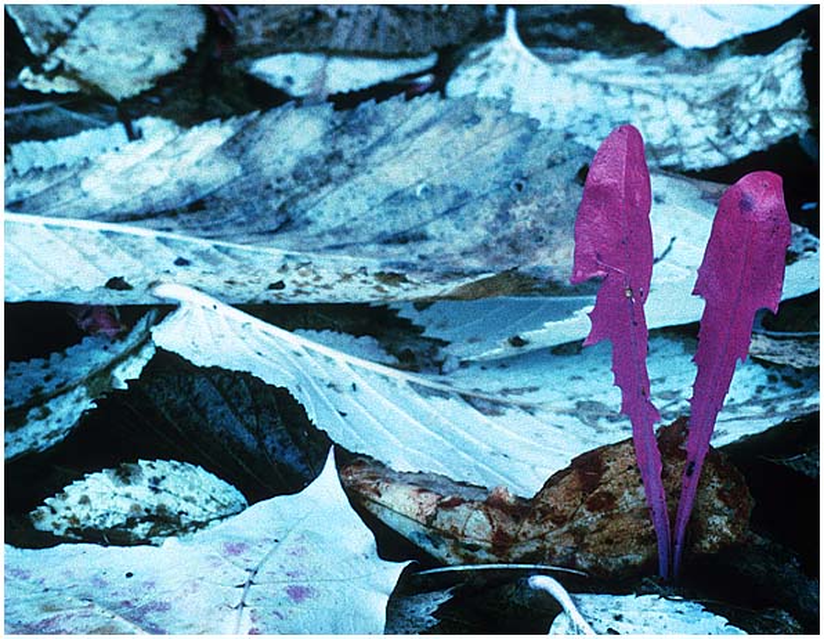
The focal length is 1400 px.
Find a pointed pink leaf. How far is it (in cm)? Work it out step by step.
Pixel: (625, 295)
Endpoints: (609, 137), (662, 573)
Span in pixels = √((662 − 609)² + (573 − 137)²) = 439 px
True span ≈ 7.6 cm
Depth = focal length × true span ÷ span in pixels = 1400 × 7.6 ÷ 439 = 24.2 cm
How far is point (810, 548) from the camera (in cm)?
26.7
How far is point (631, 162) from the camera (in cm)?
23.6
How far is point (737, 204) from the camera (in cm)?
23.9
